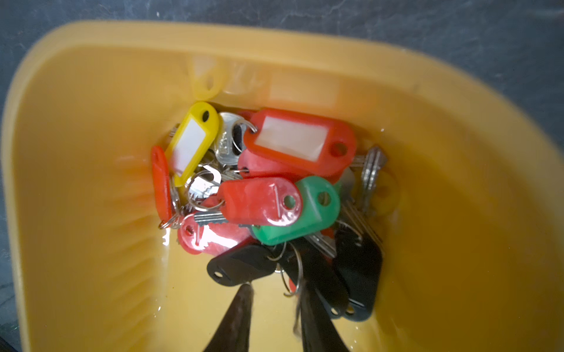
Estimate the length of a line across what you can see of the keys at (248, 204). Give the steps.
Real size ≈ 2.1 cm
Opposite edges: (248, 179), (248, 224)
Size in the image = 224 - 179 = 45 px
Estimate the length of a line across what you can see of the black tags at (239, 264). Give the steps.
Real size ≈ 3.8 cm
Opposite edges: (209, 276), (272, 253)
Size in the image = sqrt((272 - 209)^2 + (276 - 253)^2) = 67 px
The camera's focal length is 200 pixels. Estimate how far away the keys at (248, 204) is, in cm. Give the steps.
Depth = focal length * real size / size in the image = 200 * 2.1 / 45 = 9.3 cm
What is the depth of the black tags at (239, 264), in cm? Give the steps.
Depth = focal length * real size / size in the image = 200 * 3.8 / 67 = 11.3 cm
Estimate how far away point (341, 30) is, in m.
0.093
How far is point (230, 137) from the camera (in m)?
0.102
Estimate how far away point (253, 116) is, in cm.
9.4
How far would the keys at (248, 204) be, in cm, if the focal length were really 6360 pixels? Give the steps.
Depth = focal length * real size / size in the image = 6360 * 2.1 / 45 = 296.8 cm
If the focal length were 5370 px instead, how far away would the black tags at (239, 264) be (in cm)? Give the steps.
Depth = focal length * real size / size in the image = 5370 * 3.8 / 67 = 304.6 cm
